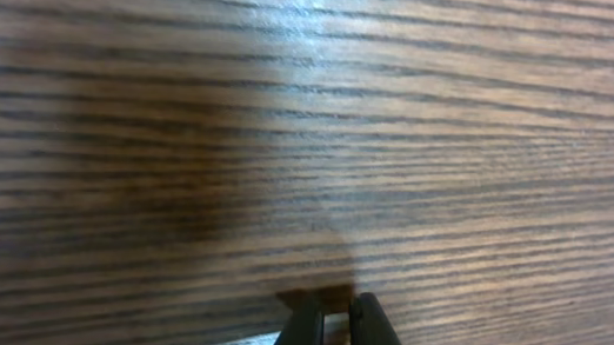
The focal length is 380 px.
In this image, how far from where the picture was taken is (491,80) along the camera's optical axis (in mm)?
96

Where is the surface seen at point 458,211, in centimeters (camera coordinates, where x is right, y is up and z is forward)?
(4.2, -1.1, 10.3)

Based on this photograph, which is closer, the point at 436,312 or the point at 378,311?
the point at 378,311

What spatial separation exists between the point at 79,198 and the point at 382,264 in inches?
2.83

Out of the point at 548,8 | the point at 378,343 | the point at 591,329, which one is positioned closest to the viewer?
the point at 378,343

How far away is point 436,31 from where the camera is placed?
3.55 inches

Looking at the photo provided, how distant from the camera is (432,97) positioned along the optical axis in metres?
0.093

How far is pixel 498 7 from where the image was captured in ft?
0.304

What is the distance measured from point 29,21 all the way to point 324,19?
5.5 centimetres

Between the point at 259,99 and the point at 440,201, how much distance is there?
54mm

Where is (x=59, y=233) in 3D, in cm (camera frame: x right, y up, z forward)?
(-5.0, -1.3, 8.1)

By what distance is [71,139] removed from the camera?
0.254 feet

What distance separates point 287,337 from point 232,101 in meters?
0.049

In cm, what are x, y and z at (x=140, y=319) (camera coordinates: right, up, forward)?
(-3.8, -3.3, 8.8)

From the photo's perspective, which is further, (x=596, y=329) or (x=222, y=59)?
(x=596, y=329)

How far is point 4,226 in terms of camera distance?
0.078 m

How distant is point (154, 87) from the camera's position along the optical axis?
79 millimetres

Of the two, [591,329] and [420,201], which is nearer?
[420,201]

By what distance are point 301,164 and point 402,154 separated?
1.02 inches

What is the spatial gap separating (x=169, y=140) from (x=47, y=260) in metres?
0.035

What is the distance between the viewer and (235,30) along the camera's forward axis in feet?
0.263

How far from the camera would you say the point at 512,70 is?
0.319 ft

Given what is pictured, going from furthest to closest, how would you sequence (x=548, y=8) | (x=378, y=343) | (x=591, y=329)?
(x=591, y=329) > (x=548, y=8) > (x=378, y=343)
